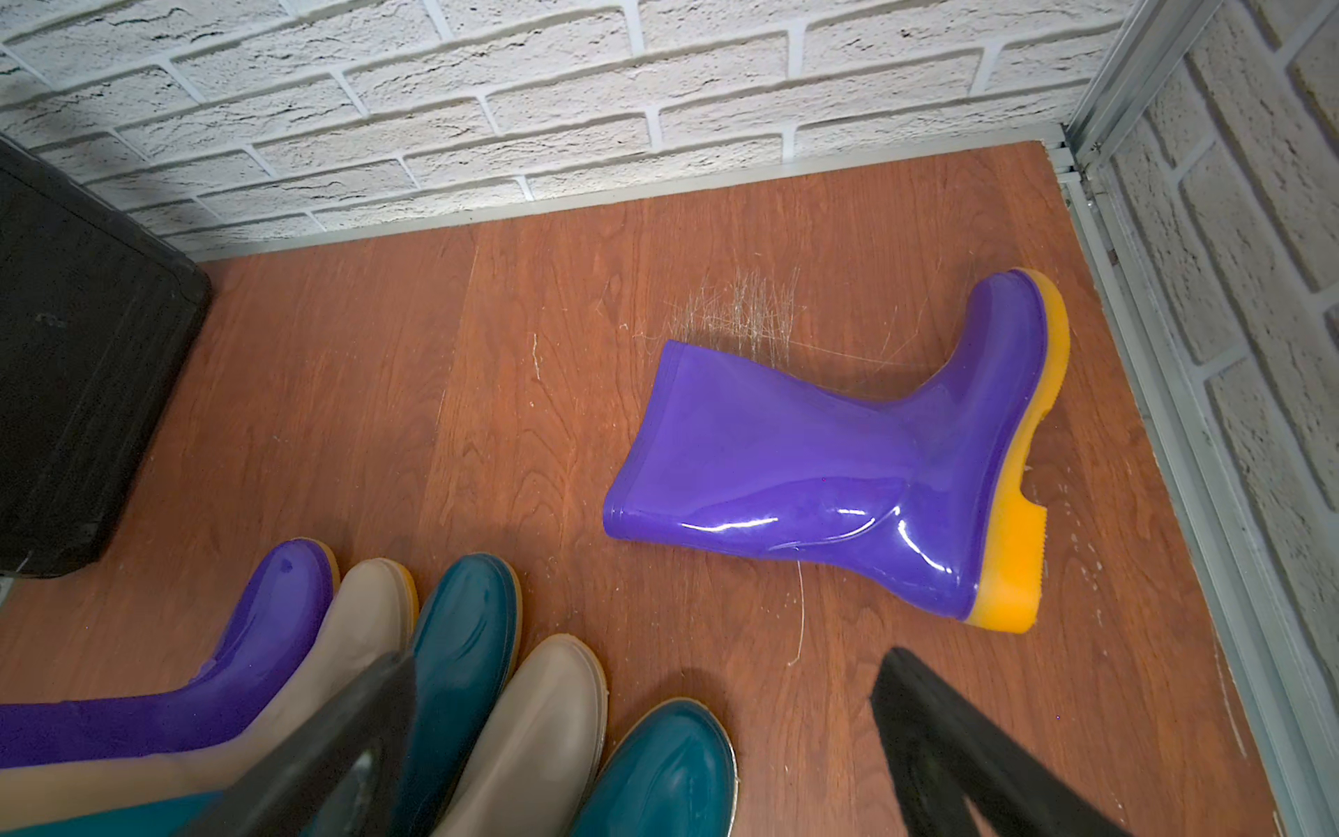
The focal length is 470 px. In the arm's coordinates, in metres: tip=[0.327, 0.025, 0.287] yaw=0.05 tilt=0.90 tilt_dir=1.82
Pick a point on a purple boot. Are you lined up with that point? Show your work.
Purple boot: pixel (774, 469)
Going straight down, the gripper lands at: (736, 644)
Gap right in the picture ≈ 0.036 m
Gap up in the picture ≈ 0.106 m
Picture right, in the arm's axes = (cos(yaw), sin(yaw)) = (cos(0.05), sin(0.05)) = (0.999, 0.050)
Picture up, in the arm's axes = (-sin(yaw), cos(yaw)) = (-0.050, 0.999)
Move = gap right * picture right + gap up * picture up = 0.036 * (0.999, 0.050) + 0.106 * (-0.050, 0.999) = (0.031, 0.108) m
Target = tip + move = (0.327, 0.025) + (0.031, 0.108) = (0.358, 0.133) m
Distance to move = sqrt(0.031^2 + 0.108^2) = 0.112 m
Lined up (within 0.02 m)? 0.112 >= 0.02, so no
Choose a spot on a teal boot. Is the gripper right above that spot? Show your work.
Teal boot: pixel (667, 786)
Going straight down, the gripper lands at: (736, 644)
Gap right in the picture ≈ -0.045 m
Gap up in the picture ≈ -0.074 m
Picture right, in the arm's axes = (cos(yaw), sin(yaw)) = (cos(0.05), sin(0.05)) = (0.999, 0.050)
Picture up, in the arm's axes = (-sin(yaw), cos(yaw)) = (-0.050, 0.999)
Move = gap right * picture right + gap up * picture up = -0.045 * (0.999, 0.050) + (-0.074) * (-0.050, 0.999) = (-0.041, -0.076) m
Target = tip + move = (0.327, 0.025) + (-0.041, -0.076) = (0.286, -0.051) m
Distance to move = sqrt((-0.041)^2 + (-0.076)^2) = 0.086 m
Lined up (within 0.02 m)? 0.086 >= 0.02, so no
